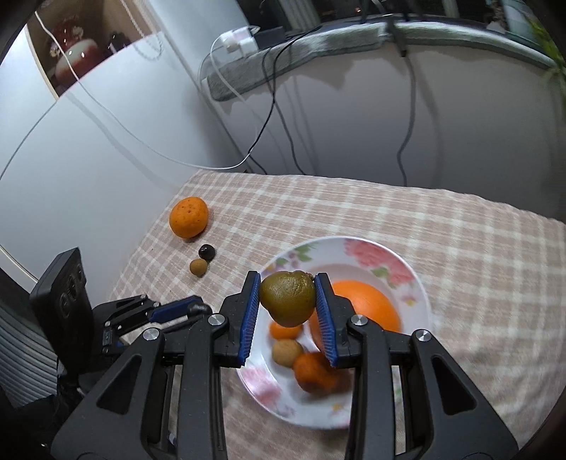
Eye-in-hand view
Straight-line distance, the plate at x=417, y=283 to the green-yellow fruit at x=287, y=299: 115 mm.
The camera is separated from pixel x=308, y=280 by 120 mm.
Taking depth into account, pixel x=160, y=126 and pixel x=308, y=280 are 503 mm apart.
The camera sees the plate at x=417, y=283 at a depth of 151 mm.
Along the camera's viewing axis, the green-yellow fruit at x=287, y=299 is 112 mm out.
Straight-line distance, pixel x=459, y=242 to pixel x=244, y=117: 522 mm.
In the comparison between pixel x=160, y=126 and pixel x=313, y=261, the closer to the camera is pixel x=313, y=261.
